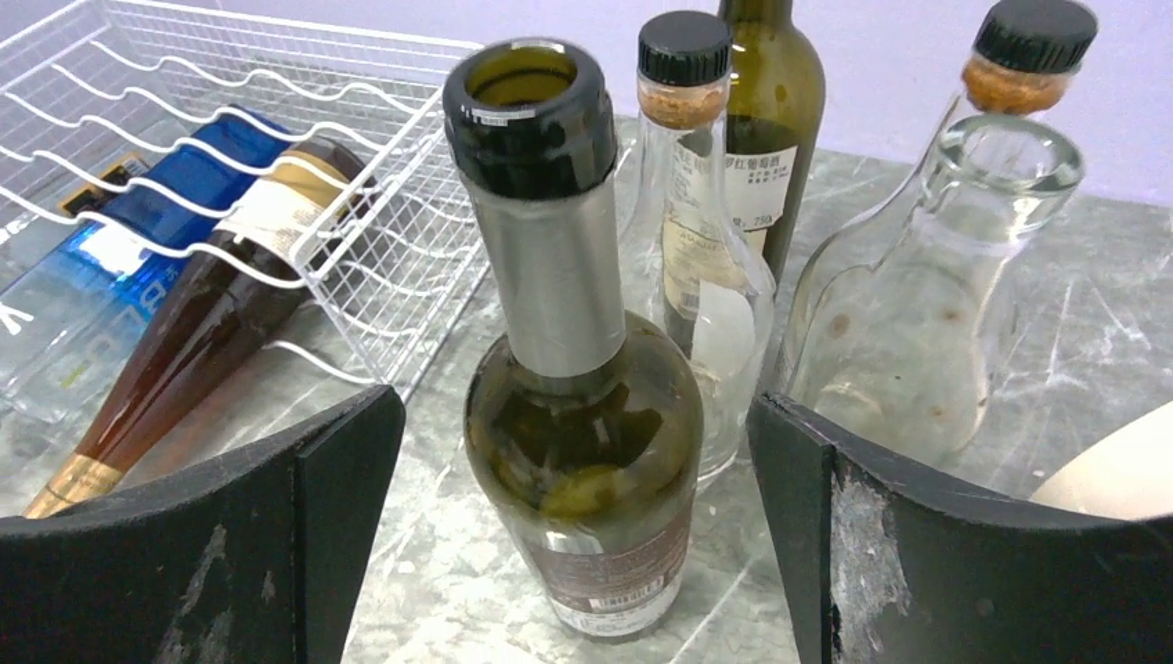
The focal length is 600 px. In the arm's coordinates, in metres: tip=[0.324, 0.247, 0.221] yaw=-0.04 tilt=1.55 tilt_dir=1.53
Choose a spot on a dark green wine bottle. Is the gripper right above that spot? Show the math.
Dark green wine bottle: at (779, 83)
Where the gripper would land: (574, 404)
Offset right in the picture ≈ 0.082 m
Offset up in the picture ≈ 0.162 m
Picture right, in the arm's axes = (cos(yaw), sin(yaw)) = (cos(-0.04), sin(-0.04)) = (0.999, -0.040)
Picture up, in the arm's axes = (-sin(yaw), cos(yaw)) = (0.040, 0.999)
Move = offset right * picture right + offset up * picture up = 0.082 * (0.999, -0.040) + 0.162 * (0.040, 0.999) = (0.088, 0.159) m
Goal = tip + move = (0.324, 0.247) + (0.088, 0.159) = (0.412, 0.406) m
Distance to move = sqrt(0.088^2 + 0.159^2) = 0.182 m
Lined up (within 0.02 m)? 0.182 >= 0.02, so no
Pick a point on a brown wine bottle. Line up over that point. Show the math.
Brown wine bottle: at (222, 314)
Where the gripper would land: (574, 404)
Offset right in the picture ≈ -0.258 m
Offset up in the picture ≈ 0.177 m
Picture right, in the arm's axes = (cos(yaw), sin(yaw)) = (cos(-0.04), sin(-0.04)) = (0.999, -0.040)
Picture up, in the arm's axes = (-sin(yaw), cos(yaw)) = (0.040, 0.999)
Move = offset right * picture right + offset up * picture up = -0.258 * (0.999, -0.040) + 0.177 * (0.040, 0.999) = (-0.251, 0.187) m
Goal = tip + move = (0.324, 0.247) + (-0.251, 0.187) = (0.073, 0.434) m
Distance to move = sqrt((-0.251)^2 + 0.187^2) = 0.313 m
Lined up to begin with (within 0.02 m)? 0.313 >= 0.02, so no
